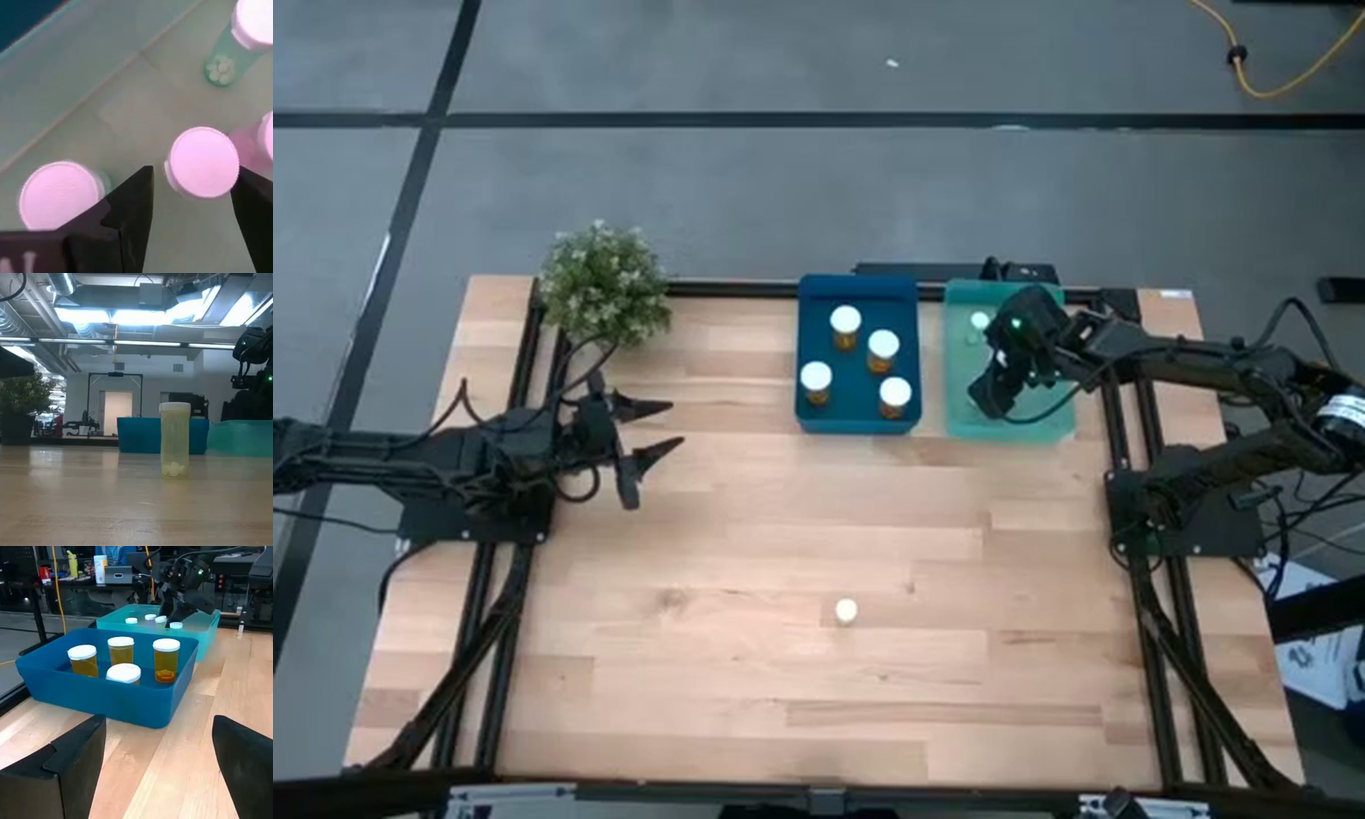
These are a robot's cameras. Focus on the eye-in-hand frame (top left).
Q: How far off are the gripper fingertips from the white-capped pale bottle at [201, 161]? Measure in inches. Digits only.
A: 1.1
